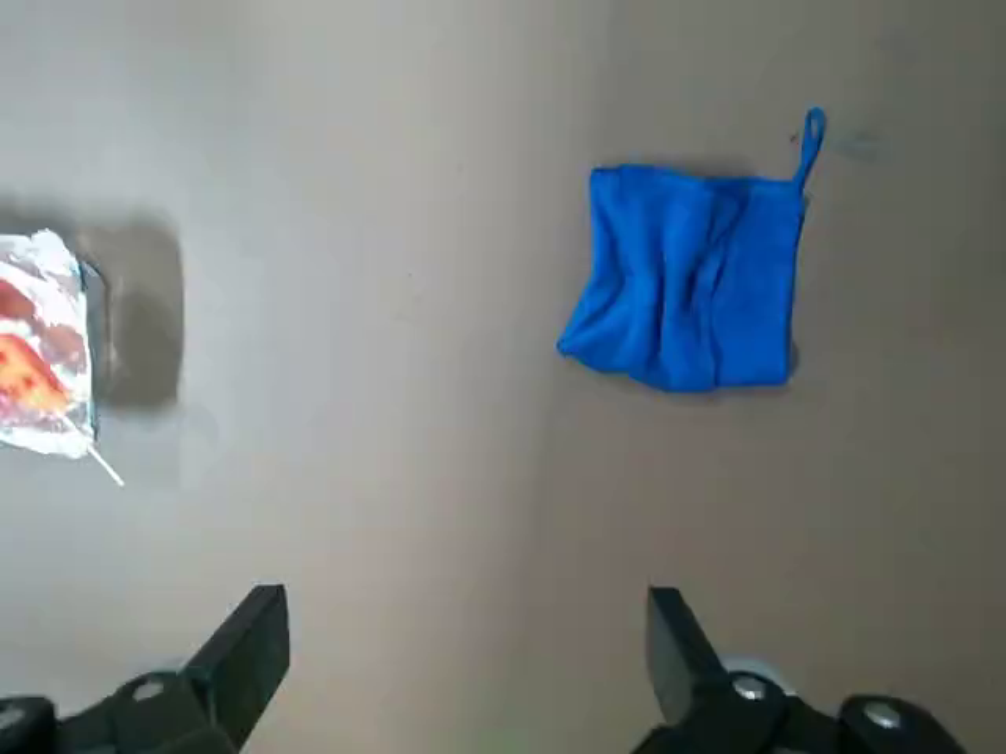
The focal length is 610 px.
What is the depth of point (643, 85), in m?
0.396
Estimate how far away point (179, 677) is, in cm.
10.6
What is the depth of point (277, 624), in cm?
13.5
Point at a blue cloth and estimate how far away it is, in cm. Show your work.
Pixel: (686, 302)
Edges: (592, 227), (796, 257)
Apparent span = √((796 - 592)² + (257 - 227)²) = 206 px
Physical span ≈ 14.3 cm
Distance from the camera = focal length × physical span / apparent span = 610 × 14.3 / 206 = 42.3 cm
